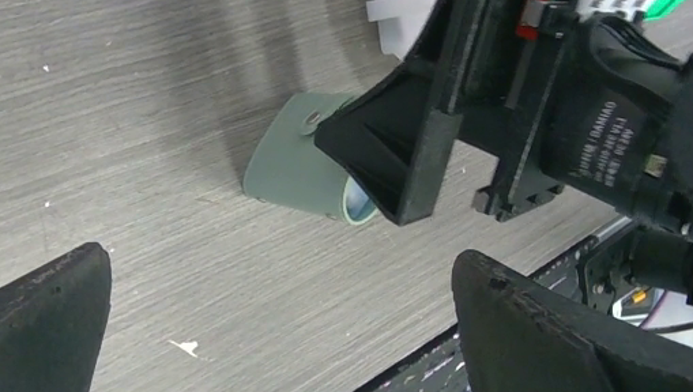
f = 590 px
The estimated distance from the spot at column 125, row 33 to the holder at column 294, row 164 is 0.121m.
The z-distance from the camera to the spot at column 513, row 332 is 0.111m.
Seen from the camera, the spot at column 15, row 215 lies at a depth of 0.295m.
Along the optical axis, the spot at column 455, row 380 is offset behind the spot at column 131, row 251 by 0.195m.
Going straight from the spot at column 513, row 332 to the spot at column 455, row 380 covers 0.447m.
The distance between the lens and the spot at column 400, row 342 is 0.486m.
When the spot at column 541, row 349 and the holder at column 294, row 164 are compared by distance to the camera, the closer is the spot at column 541, row 349.
The z-distance from the camera to the spot at column 125, row 33 is 0.320m.
